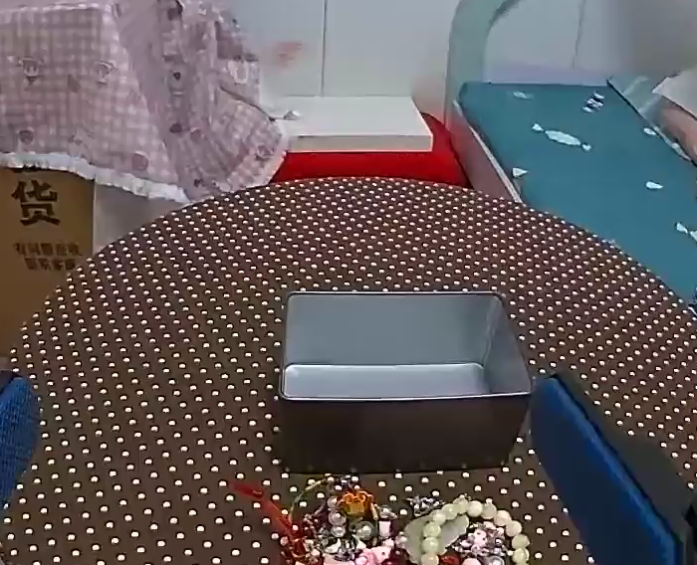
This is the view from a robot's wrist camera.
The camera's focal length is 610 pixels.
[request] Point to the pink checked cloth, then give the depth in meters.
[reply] <67, 84>, 0.96 m
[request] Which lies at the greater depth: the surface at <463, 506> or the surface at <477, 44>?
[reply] the surface at <477, 44>
